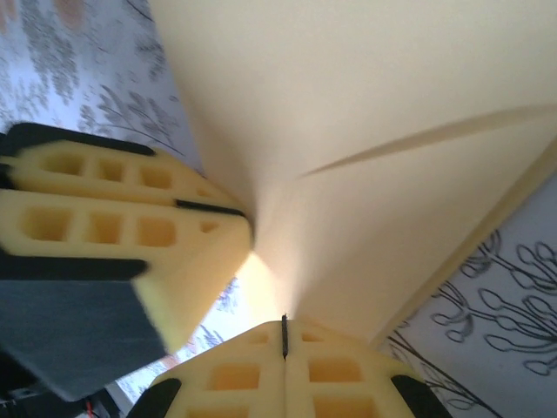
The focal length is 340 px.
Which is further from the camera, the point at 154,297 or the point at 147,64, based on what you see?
the point at 147,64

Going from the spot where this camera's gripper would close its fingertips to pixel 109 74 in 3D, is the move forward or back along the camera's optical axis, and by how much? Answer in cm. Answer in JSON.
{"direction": "forward", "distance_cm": 5.6}

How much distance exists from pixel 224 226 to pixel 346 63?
2.05 inches

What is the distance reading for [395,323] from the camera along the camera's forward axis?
0.079 metres

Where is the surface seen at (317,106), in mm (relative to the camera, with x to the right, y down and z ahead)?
(8, -23, 77)

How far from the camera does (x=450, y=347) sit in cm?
7.2

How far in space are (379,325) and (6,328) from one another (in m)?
0.081

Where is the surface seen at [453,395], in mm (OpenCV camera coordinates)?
(39, 42, 75)

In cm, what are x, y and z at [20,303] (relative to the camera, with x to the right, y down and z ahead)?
(-5.1, 1.9, 6.6)

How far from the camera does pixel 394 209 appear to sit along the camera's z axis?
7.1 cm

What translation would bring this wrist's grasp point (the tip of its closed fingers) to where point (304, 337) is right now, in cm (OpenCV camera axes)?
(0.4, -0.5, -1.3)

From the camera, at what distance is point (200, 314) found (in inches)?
3.76

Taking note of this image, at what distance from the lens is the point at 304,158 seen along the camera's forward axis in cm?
8.4

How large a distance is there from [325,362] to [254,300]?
0.164 feet

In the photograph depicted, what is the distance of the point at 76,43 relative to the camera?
16.4 centimetres

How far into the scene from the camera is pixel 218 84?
10.0 centimetres

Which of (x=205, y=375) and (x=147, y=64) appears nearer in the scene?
(x=205, y=375)

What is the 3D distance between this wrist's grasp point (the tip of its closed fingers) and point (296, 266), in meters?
0.020

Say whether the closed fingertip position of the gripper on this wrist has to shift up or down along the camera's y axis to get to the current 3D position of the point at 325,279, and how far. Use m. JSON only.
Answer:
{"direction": "up", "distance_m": 0.017}

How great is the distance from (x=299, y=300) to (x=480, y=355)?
4.6 cm

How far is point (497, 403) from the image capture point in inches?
2.70

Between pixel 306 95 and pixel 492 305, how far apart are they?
0.190ft

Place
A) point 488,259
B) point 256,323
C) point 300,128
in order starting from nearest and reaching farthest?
point 488,259 < point 300,128 < point 256,323

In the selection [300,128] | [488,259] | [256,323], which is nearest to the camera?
[488,259]

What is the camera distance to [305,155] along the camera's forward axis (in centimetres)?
8.4

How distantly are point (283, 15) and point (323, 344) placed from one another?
7.5 cm

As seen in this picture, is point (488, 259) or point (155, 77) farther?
point (155, 77)
